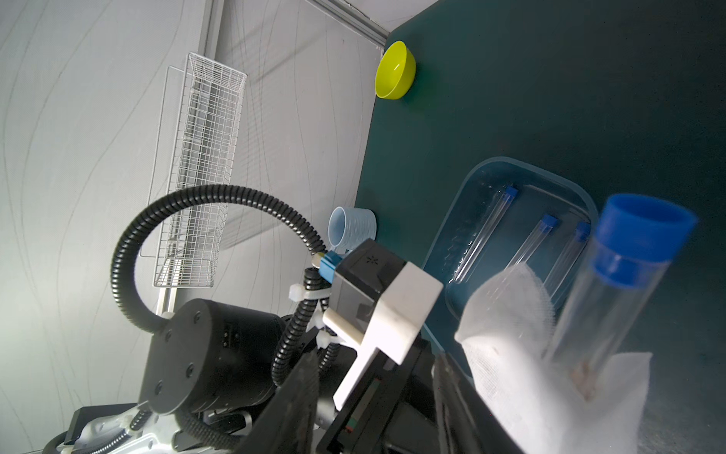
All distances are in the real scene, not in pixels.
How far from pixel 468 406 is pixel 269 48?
0.709 metres

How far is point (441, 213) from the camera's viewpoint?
461 mm

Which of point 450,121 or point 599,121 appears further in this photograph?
point 450,121

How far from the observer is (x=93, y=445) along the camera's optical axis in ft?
0.798

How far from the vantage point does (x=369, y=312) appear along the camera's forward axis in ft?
0.375

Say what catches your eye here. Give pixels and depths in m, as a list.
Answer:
- blue tray [449,244]: 0.388 m

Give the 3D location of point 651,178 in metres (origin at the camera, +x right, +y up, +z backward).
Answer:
(0.283, 0.044, -0.243)

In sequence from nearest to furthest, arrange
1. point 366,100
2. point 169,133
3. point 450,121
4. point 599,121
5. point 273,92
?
point 599,121
point 450,121
point 169,133
point 273,92
point 366,100

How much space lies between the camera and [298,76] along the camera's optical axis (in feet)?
2.051

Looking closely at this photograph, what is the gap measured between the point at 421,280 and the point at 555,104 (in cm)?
34.4

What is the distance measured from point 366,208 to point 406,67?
312 millimetres

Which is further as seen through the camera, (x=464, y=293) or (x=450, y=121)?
(x=450, y=121)

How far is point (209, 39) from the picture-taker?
1.708 feet

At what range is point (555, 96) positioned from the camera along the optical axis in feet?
1.068

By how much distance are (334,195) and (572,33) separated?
21.94 inches

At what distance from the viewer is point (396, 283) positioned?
120 millimetres

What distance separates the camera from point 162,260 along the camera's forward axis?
0.559 m

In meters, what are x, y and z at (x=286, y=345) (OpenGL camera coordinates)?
(-0.046, -0.066, -0.157)
